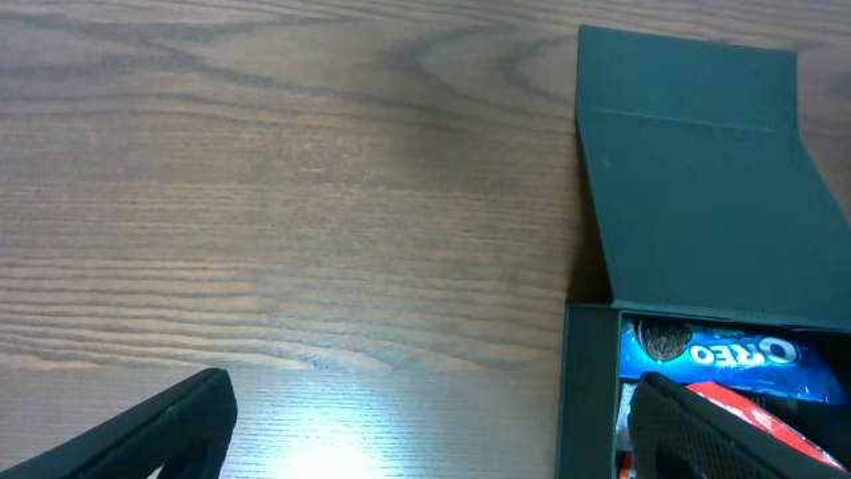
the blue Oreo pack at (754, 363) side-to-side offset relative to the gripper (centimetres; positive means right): +23.1
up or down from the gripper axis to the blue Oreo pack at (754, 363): down
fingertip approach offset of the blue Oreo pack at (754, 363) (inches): 6.5
